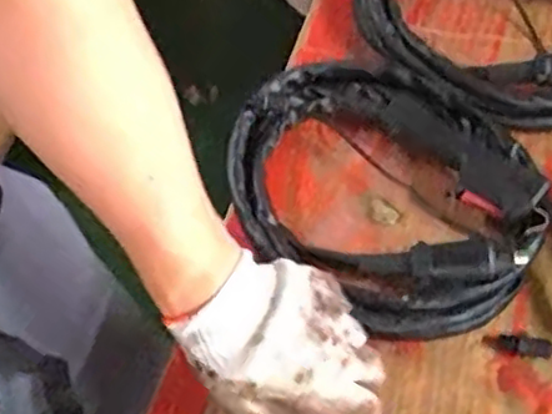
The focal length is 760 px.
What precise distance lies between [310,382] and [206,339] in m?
0.070

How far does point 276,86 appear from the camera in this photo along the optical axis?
2.238 ft

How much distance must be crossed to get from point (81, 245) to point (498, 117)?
1.241 ft

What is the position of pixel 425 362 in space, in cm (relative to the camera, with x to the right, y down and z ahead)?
(11.8, 12.3, 59.7)

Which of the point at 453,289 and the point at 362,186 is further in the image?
the point at 362,186

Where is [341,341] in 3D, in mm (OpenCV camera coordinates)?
(43, 88, 495)

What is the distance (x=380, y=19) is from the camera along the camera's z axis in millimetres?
725

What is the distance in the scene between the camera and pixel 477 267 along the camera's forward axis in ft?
1.921

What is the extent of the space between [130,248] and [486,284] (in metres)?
0.279

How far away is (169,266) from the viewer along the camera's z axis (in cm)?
45.9

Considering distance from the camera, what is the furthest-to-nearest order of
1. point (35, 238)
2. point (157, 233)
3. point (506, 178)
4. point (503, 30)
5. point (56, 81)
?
point (503, 30) → point (506, 178) → point (35, 238) → point (157, 233) → point (56, 81)

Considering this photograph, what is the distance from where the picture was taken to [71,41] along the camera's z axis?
38.5 centimetres

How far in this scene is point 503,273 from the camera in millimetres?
582

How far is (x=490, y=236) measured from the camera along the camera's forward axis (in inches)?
24.19

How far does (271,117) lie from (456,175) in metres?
0.169

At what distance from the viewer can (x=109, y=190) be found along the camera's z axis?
0.434 metres

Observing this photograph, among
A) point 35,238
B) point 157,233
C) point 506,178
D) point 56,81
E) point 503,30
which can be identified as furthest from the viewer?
point 503,30

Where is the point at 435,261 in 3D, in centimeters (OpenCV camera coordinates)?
(12.7, 4.3, 59.9)

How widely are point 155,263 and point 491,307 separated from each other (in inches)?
11.18

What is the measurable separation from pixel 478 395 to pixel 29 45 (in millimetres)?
411

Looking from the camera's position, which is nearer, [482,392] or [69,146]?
[69,146]

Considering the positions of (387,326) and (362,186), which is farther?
(362,186)

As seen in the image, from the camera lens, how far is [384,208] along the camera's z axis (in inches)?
25.88
